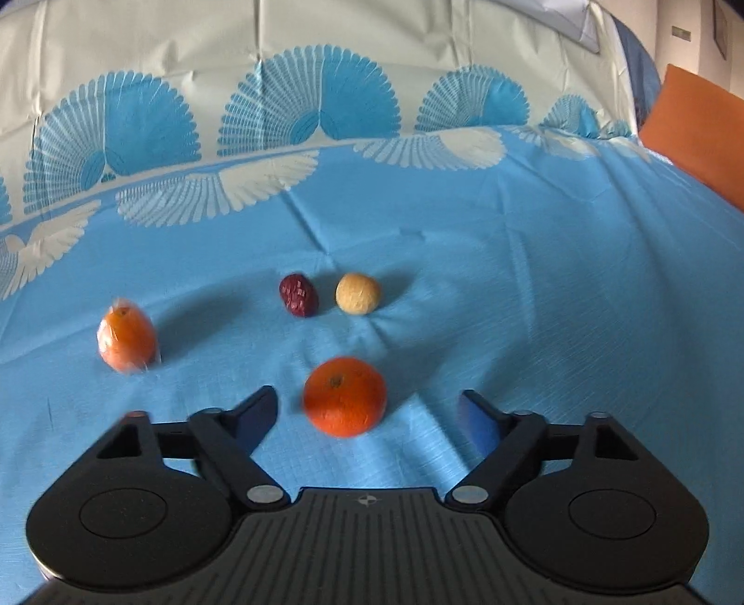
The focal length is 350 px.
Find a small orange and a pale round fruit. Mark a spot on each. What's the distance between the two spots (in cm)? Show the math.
Small orange: pixel (344, 396), depth: about 13.7 cm
Pale round fruit: pixel (358, 293), depth: about 20.3 cm
Offset across the image: about 4.5 cm
Depth offset = 20.3 - 13.7 = 6.6 cm
Total distance = sqrt(offset across the image^2 + depth offset^2) = sqrt(4.5^2 + 6.6^2) = 8.0 cm
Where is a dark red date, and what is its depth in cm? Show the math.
Location: (299, 294)
Opposite edges: (283, 304), (315, 288)
Span in the image = sqrt((315 - 283)^2 + (304 - 288)^2) = 36 px
Real span: about 2.2 cm
Distance = focal length * real span / span in the image = 350 * 2.2 / 36 = 21.4 cm
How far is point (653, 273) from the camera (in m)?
0.241
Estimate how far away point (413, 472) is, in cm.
13.3
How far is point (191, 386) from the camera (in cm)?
16.5
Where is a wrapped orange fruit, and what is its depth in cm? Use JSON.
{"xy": [126, 342], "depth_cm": 15.6}
